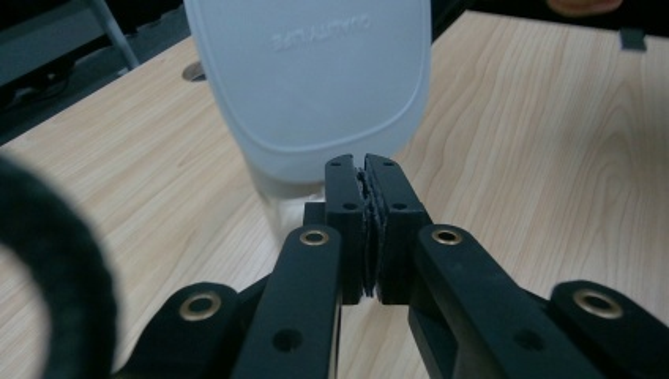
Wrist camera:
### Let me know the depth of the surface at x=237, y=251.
Around 9.0 inches.

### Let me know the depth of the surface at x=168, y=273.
Around 8.8 inches.

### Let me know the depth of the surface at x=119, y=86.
Around 15.4 inches.

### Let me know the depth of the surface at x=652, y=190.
Around 9.2 inches.

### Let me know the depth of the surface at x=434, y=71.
Around 13.9 inches.

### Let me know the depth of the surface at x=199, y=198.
Around 10.4 inches.

